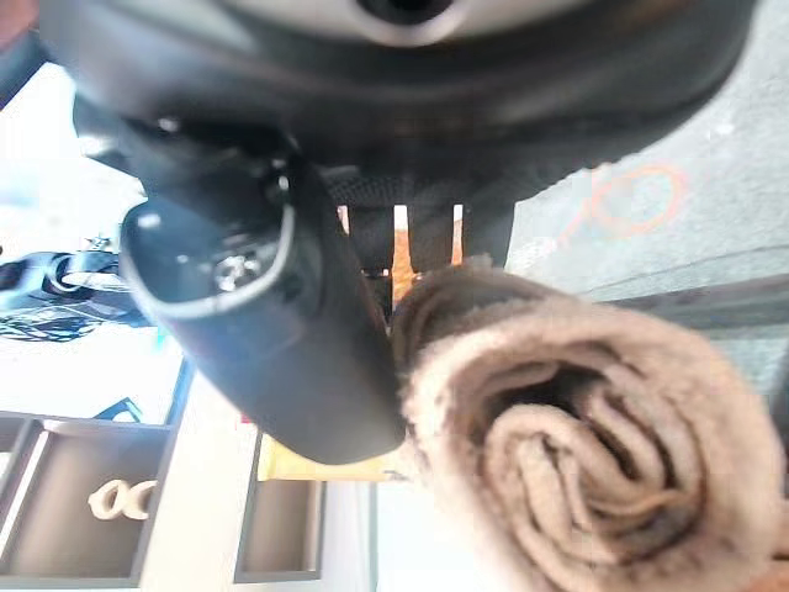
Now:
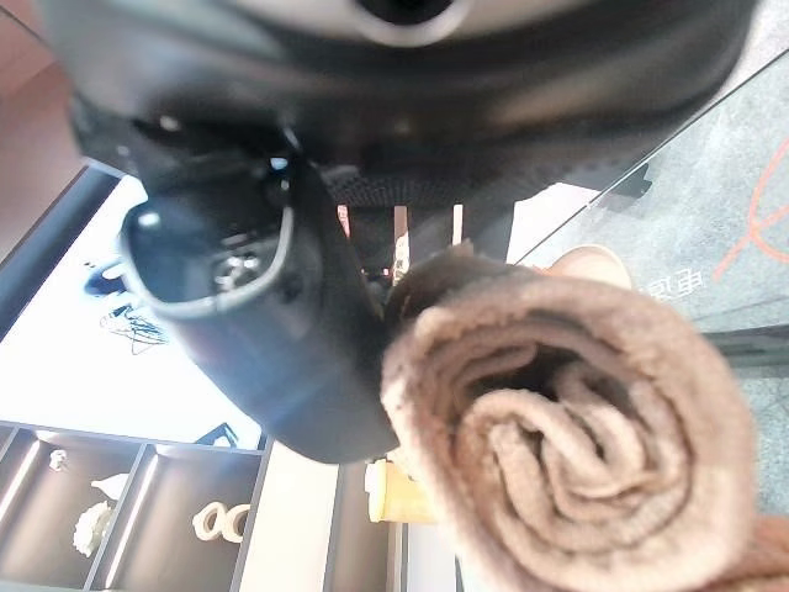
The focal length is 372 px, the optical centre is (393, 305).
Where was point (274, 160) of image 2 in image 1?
moved
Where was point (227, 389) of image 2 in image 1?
on the gripper
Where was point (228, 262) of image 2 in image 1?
moved
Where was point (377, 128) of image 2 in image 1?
on the gripper
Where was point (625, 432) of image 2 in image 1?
moved
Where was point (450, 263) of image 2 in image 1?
moved
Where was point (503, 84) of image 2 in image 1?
on the gripper
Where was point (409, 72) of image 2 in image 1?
on the gripper
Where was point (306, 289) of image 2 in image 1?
on the gripper
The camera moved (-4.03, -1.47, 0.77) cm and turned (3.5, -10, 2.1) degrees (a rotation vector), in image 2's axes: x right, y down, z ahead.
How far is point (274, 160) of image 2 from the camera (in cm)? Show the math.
Same point in image 1: it moved, so can't triangulate
Estimated depth ≈ 5.8 cm
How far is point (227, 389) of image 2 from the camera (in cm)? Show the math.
Same point in image 1: it moves with the camera, so can't triangulate
Estimated depth ≈ 6.8 cm
